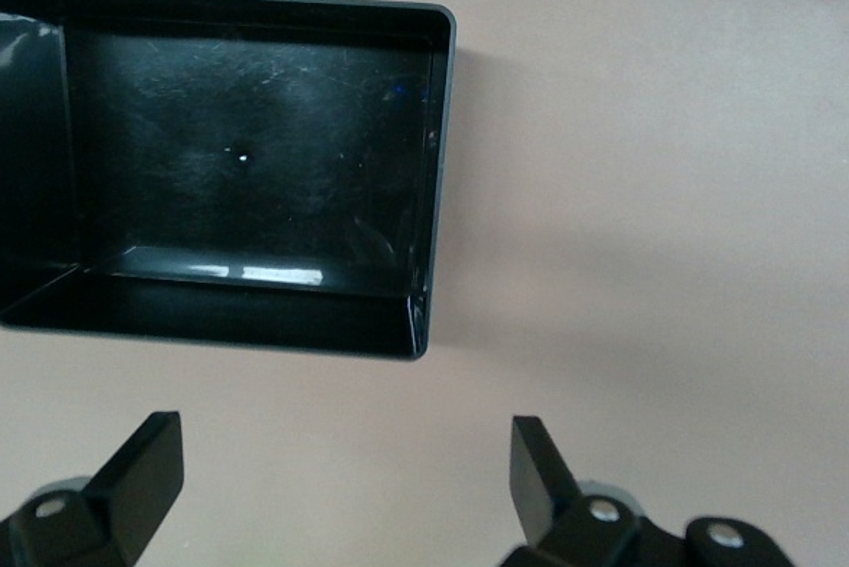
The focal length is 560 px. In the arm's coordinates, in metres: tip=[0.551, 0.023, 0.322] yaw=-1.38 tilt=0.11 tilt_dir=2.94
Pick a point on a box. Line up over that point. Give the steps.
Box: pixel (9, 137)
Where the gripper would land: (388, 213)
Offset right in the picture ~ -0.278 m
Offset up in the picture ~ 0.073 m
Picture right, in the arm's axes = (cos(yaw), sin(yaw)) = (cos(-1.38), sin(-1.38)) = (0.190, -0.982)
Picture up, in the arm's axes = (-sin(yaw), cos(yaw)) = (0.982, 0.190)
Move = offset right * picture right + offset up * picture up = -0.278 * (0.190, -0.982) + 0.073 * (0.982, 0.190) = (0.019, 0.287) m
Goal = tip + move = (0.551, 0.023) + (0.019, 0.287) = (0.570, 0.310) m
Length of the move = sqrt(0.019**2 + 0.287**2) = 0.288 m
Lined up before the move (within 0.02 m)? 0.288 >= 0.02, so no
